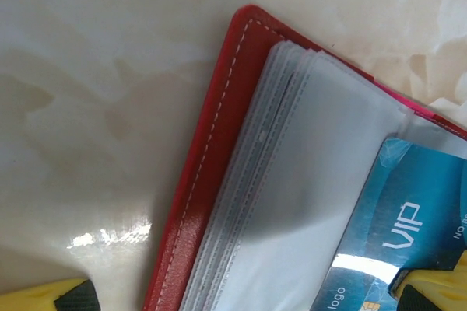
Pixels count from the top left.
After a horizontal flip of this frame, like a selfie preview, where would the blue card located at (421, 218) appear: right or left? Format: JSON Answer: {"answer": "left"}
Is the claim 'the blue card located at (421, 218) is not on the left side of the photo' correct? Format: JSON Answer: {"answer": "yes"}
